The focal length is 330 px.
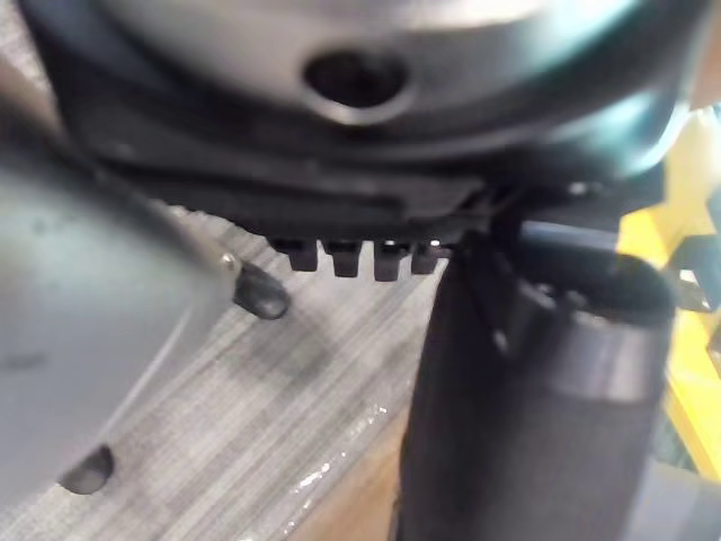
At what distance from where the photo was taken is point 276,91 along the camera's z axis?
4.1cm

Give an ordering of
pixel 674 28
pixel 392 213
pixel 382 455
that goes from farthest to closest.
pixel 382 455, pixel 392 213, pixel 674 28

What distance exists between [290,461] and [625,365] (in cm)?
71.0

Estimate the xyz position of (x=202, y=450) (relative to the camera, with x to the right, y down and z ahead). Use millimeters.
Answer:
(-303, 279, 582)

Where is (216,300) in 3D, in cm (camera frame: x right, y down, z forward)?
(-5.9, 0.4, 12.4)

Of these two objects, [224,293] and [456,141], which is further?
[224,293]

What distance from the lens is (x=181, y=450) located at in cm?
57.0

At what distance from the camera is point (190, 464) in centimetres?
57.8

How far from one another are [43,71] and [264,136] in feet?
0.104

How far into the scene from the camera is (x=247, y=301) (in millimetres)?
535

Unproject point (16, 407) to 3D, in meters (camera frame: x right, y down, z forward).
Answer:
(-0.081, 0.026, 0.073)

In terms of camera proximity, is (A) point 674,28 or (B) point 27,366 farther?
(B) point 27,366

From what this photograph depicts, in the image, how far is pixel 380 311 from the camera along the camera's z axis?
26.78 inches

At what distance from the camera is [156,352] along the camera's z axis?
3.98 inches

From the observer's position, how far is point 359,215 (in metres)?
0.063

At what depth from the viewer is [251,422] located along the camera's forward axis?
0.608 meters

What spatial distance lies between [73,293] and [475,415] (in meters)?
0.088

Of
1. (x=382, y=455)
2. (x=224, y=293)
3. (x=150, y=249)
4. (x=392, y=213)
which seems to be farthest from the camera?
(x=382, y=455)

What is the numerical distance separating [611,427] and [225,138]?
6.4 centimetres

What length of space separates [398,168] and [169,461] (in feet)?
2.291

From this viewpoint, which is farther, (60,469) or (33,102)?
(60,469)

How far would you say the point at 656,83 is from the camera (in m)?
0.037
